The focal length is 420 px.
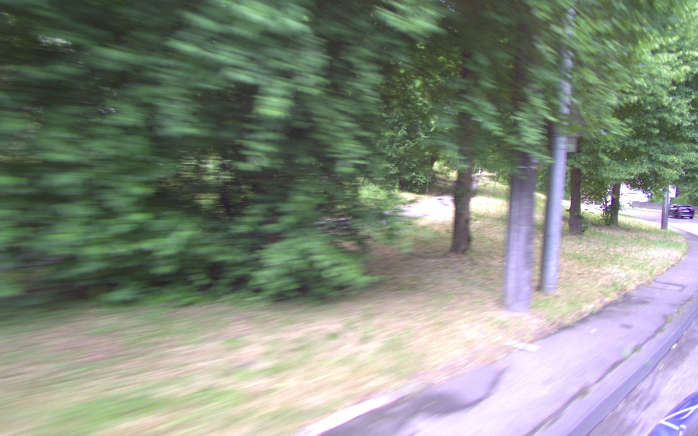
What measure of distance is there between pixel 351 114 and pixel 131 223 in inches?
113

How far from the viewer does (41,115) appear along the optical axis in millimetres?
4019

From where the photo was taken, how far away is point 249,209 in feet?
14.6

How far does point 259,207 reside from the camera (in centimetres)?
465

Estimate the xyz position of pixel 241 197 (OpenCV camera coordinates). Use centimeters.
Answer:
(-158, -29, 610)

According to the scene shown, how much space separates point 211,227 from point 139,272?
92 centimetres

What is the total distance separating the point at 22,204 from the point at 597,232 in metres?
20.7

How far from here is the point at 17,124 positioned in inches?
153

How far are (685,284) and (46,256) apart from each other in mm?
10918

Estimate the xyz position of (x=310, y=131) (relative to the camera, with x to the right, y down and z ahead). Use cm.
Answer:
(-37, -80, 400)

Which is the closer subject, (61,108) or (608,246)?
(61,108)

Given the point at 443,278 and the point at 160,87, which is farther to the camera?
the point at 443,278

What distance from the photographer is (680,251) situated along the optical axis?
47.2ft

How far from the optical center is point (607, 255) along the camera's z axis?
12237mm

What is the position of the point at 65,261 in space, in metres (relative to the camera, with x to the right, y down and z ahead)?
(-2.98, 0.44, 4.31)

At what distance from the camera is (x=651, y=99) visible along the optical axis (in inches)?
485

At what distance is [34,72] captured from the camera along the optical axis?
3655 millimetres

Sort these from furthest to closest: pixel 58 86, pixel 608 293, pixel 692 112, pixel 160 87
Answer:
pixel 692 112 > pixel 608 293 > pixel 58 86 > pixel 160 87

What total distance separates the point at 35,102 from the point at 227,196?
257 centimetres

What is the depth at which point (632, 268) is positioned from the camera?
32.8 feet

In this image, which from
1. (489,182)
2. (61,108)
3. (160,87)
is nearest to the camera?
(160,87)

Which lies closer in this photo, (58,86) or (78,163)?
(78,163)

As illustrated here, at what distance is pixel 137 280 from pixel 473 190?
704cm
